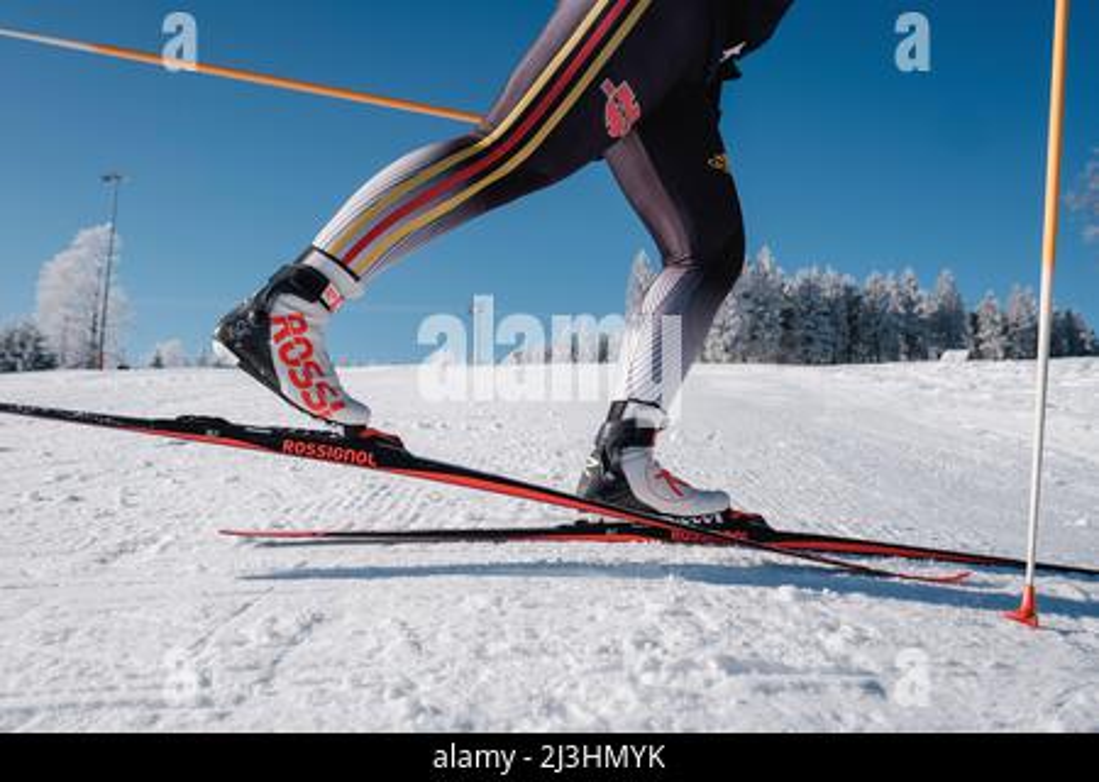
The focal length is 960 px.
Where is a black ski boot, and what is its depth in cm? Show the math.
Location: (296, 338)
Opposite edges: (279, 272), (321, 419)
Apparent size = √((321 - 279)² + (419 - 272)²) = 153 px
Physical size ≈ 26.0 cm
Distance from the camera = focal length × physical size / apparent size = 960 × 26.0 / 153 = 163.1 cm
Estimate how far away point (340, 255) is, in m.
1.635
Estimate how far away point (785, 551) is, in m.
1.742
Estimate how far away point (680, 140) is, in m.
1.932
